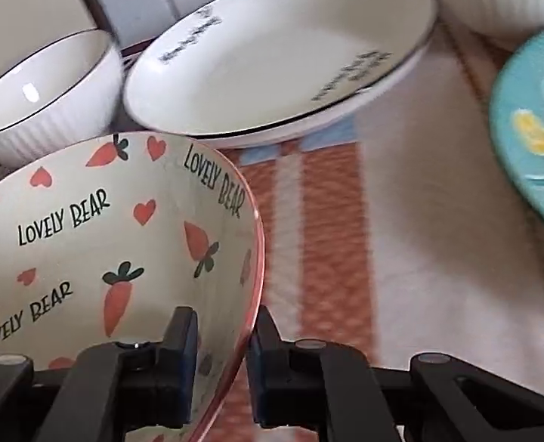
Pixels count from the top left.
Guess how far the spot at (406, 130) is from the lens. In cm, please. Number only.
27.8
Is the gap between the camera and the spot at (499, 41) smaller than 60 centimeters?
Yes
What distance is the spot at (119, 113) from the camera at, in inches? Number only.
14.9
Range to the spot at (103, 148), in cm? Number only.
22.3
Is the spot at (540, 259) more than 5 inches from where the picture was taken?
Yes
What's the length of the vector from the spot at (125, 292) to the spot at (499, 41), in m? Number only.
0.236
